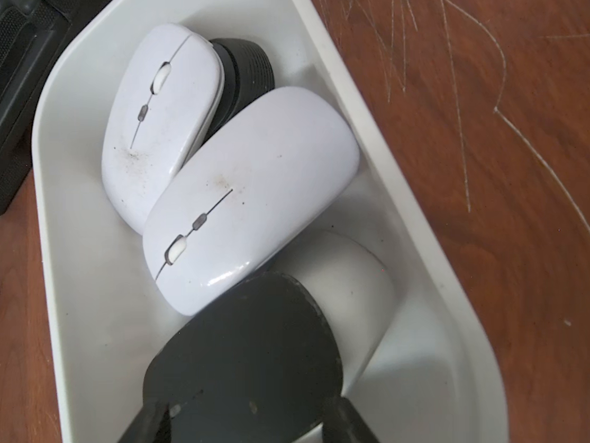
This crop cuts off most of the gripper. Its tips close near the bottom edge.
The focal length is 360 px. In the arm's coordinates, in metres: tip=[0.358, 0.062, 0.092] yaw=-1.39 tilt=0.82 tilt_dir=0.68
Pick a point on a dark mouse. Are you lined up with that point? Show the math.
Dark mouse: at (241, 363)
Going straight down, the gripper lands at: (289, 397)
Offset right in the picture ≈ -0.019 m
Offset up in the picture ≈ 0.009 m
Picture right, in the arm's axes = (cos(yaw), sin(yaw)) = (cos(-1.39), sin(-1.39)) = (0.180, -0.984)
Picture up, in the arm's axes = (-sin(yaw), cos(yaw)) = (0.984, 0.180)
Move = offset right × picture right + offset up × picture up = -0.019 × (0.180, -0.984) + 0.009 × (0.984, 0.180) = (0.005, 0.020) m
Target = tip + move = (0.358, 0.062) + (0.005, 0.020) = (0.363, 0.082) m
Length of the move = √(0.005² + 0.020²) = 0.021 m
Lined up (within 0.02 m)? 0.021 ≥ 0.02, so no
